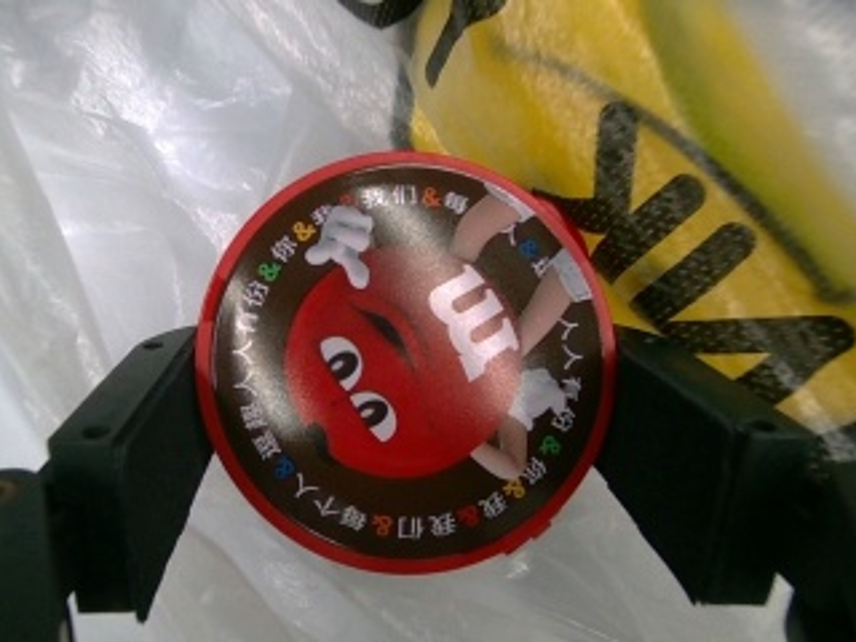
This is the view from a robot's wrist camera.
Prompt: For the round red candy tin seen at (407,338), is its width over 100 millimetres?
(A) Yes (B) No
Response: B

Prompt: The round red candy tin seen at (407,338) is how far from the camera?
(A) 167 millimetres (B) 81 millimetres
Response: B

